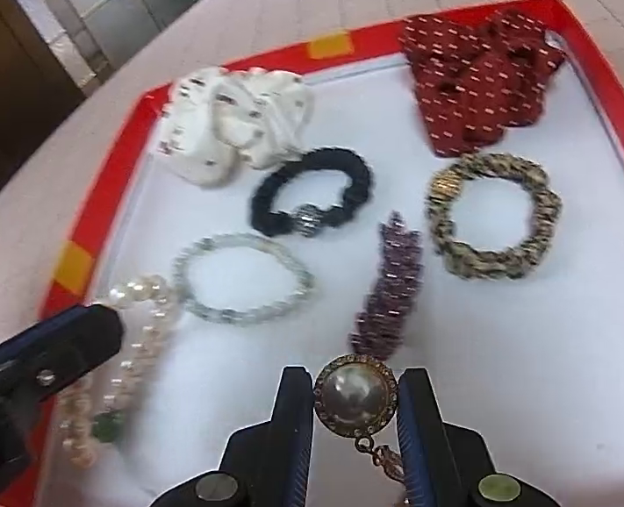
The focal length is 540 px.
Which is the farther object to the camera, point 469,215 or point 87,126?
point 87,126

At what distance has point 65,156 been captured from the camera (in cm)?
40.2

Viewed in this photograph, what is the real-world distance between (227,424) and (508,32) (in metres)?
0.22

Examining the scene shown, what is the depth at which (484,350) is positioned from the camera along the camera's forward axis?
0.570 feet

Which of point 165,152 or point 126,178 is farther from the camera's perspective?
point 126,178

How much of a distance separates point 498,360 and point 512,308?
0.02m

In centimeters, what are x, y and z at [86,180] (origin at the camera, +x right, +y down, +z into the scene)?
(-15.8, -5.0, 35.2)

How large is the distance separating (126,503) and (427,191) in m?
0.17

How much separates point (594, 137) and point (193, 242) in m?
0.19

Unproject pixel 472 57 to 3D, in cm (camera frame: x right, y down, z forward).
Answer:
(7.5, -9.3, 23.5)

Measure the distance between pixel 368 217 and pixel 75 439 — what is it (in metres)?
0.16

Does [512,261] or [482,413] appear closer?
[482,413]

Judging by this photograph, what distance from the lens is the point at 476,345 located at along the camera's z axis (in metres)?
0.17

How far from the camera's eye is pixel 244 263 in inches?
9.23

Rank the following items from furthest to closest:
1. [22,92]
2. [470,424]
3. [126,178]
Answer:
[22,92]
[126,178]
[470,424]

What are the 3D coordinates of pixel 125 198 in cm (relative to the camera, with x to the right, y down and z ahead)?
(-10.9, -3.1, 30.1)

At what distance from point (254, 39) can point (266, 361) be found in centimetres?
28.6

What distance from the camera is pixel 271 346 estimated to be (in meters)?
0.20

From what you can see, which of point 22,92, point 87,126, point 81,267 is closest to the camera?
point 81,267

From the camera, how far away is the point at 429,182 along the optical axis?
0.706ft

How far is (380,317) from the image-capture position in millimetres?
185

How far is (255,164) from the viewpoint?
0.872 ft

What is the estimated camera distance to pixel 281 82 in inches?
10.94
